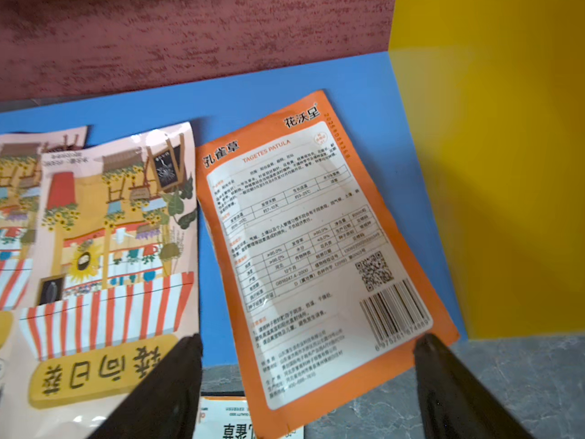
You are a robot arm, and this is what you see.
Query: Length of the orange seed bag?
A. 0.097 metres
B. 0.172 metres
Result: B.
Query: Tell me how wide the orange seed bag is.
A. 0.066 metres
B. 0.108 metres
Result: B.
